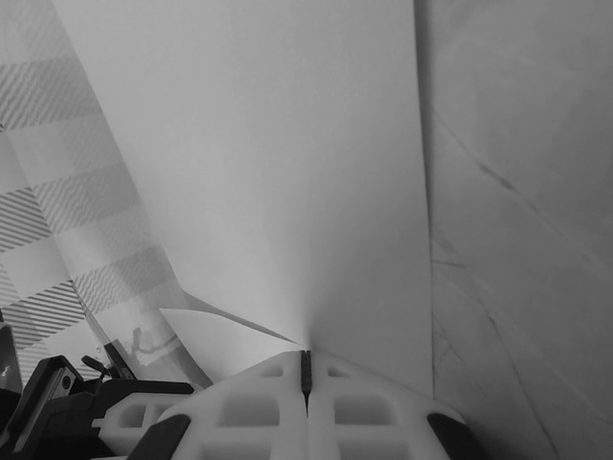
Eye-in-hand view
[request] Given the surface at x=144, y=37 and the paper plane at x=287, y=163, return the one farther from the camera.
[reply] The surface at x=144, y=37.
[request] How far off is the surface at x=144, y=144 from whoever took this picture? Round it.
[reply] About 13 cm.
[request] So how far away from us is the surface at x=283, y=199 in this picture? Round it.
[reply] About 8 cm.
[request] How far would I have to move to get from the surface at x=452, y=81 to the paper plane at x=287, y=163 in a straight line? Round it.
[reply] About 4 cm.
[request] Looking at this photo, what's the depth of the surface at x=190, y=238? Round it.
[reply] About 13 cm.
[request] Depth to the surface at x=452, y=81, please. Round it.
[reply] About 4 cm.
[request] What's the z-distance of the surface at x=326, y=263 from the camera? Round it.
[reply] About 8 cm.
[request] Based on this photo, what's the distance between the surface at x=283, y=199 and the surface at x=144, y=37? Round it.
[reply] About 6 cm.
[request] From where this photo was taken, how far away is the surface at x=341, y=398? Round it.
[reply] About 7 cm.
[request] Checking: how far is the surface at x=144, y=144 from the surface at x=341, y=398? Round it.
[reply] About 11 cm.
